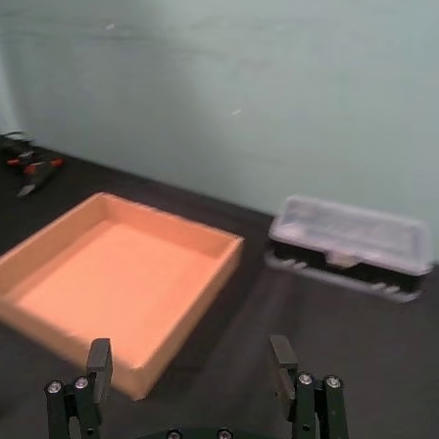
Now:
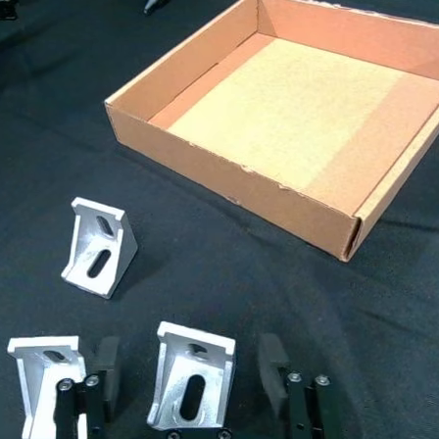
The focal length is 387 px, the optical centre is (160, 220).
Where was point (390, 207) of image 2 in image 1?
[178, 355]
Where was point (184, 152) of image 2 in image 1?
[28, 319]
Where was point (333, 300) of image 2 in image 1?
[128, 431]
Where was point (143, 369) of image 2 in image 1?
out of view
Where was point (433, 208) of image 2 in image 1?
[202, 354]
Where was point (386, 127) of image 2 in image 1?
[180, 295]
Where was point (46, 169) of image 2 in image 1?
out of view
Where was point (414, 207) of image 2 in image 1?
[191, 354]
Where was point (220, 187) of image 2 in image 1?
[56, 346]
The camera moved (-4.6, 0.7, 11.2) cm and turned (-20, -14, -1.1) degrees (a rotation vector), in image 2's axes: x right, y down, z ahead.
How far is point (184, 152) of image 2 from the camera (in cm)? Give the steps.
Same point in image 1: (28, 319)
Lens distortion: small
Corrected for the turn = (28, 319) rotated by (20, 14, 1.1) degrees = (130, 178)
Disparity in x = 130 - 184 = -54 px
Pixels from centre = 130 - 160 = -30 px
Depth = (focal length * move right - pixels from centre * move ahead) / disparity = (387 * (-4.6) - (-30) * 11.2) / (-54) = (-1780.2 - (-336)) / (-54) = -1444.2 / (-54) = 26.7 cm
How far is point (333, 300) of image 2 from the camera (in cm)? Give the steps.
Same point in image 1: (128, 431)
Lens distortion: small
Corrected for the turn = (128, 431) rotated by (20, 14, 1.1) degrees = (220, 279)
Disparity in x = 220 - 333 = -113 px
Pixels from centre = 220 - 160 = 60 px
Depth = (focal length * move right - pixels from centre * move ahead) / disparity = (387 * (-4.6) - 60 * 11.2) / (-113) = (-1780.2 - 672) / (-113) = -2452.2 / (-113) = 21.7 cm
